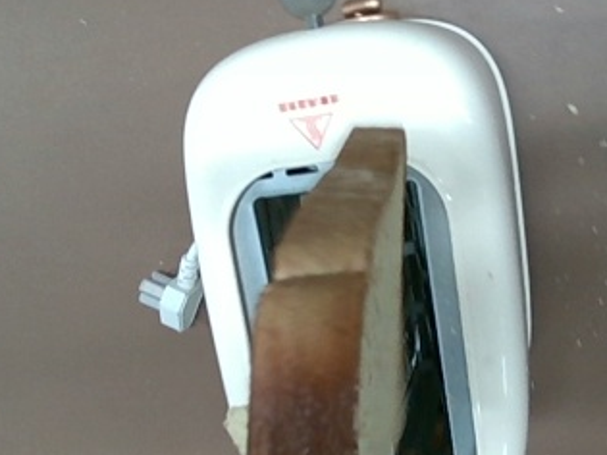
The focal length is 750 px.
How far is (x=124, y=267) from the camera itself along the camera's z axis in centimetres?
50.9

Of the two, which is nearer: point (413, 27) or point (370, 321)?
point (370, 321)

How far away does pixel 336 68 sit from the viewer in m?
0.278

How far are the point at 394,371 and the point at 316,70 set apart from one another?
0.436 ft

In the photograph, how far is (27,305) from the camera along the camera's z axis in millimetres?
537

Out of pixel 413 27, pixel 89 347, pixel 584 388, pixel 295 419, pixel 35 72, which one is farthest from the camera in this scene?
pixel 89 347

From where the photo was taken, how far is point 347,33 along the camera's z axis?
28.1 centimetres

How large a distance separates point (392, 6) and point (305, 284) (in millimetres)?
318

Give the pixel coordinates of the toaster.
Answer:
(484,205)

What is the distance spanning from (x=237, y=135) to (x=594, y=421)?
0.992 ft

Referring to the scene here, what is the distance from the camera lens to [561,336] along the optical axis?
443 mm

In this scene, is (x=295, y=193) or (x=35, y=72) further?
(x=35, y=72)

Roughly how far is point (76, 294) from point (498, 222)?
0.337 m

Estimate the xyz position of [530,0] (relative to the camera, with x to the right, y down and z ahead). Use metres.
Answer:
(0.125, -0.125, 0.404)

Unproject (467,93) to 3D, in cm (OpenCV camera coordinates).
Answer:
(6.2, -5.0, 27.7)

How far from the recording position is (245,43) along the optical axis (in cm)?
45.1

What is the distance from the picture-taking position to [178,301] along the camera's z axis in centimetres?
47.4

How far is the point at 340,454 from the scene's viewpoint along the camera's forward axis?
125 millimetres
